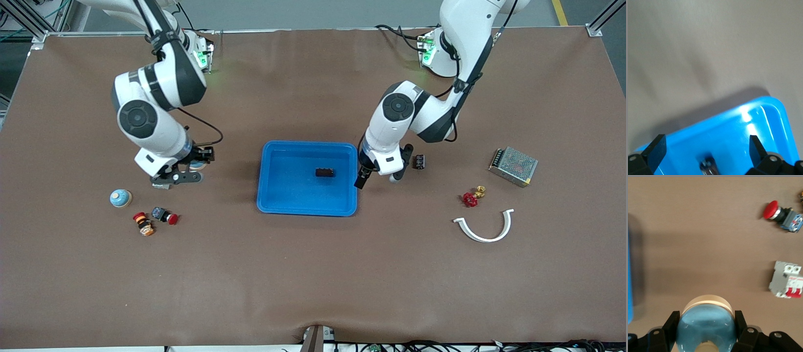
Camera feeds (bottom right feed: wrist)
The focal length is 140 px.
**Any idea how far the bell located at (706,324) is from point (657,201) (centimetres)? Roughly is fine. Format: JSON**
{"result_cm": 27}

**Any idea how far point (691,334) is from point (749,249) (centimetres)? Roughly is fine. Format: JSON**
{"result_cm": 24}

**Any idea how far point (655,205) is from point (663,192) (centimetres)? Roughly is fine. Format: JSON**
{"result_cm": 3}

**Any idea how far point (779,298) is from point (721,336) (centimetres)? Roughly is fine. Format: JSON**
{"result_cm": 29}

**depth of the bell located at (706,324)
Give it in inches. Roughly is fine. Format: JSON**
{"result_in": 5}

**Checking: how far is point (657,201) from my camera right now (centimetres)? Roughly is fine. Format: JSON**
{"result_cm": 29}

